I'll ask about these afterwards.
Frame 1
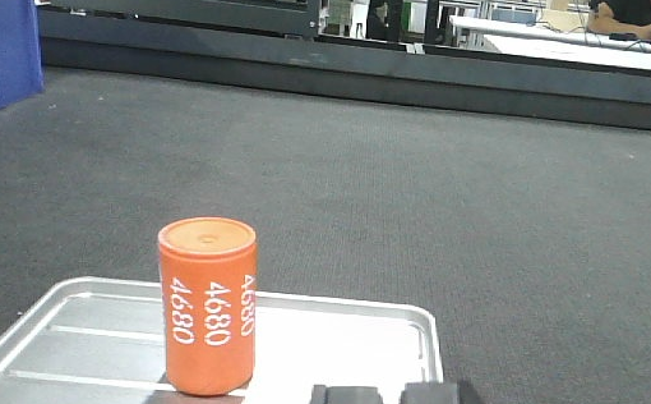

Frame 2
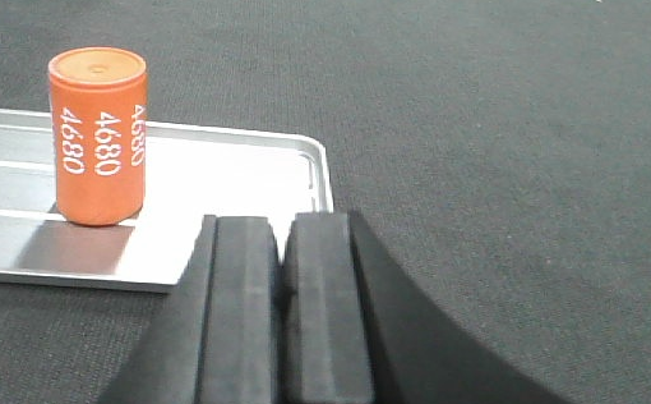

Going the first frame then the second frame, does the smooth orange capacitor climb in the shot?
yes
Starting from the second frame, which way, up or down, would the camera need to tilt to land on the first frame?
up
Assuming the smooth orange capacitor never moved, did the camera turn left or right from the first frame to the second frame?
right
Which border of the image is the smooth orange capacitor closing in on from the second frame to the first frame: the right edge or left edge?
right edge
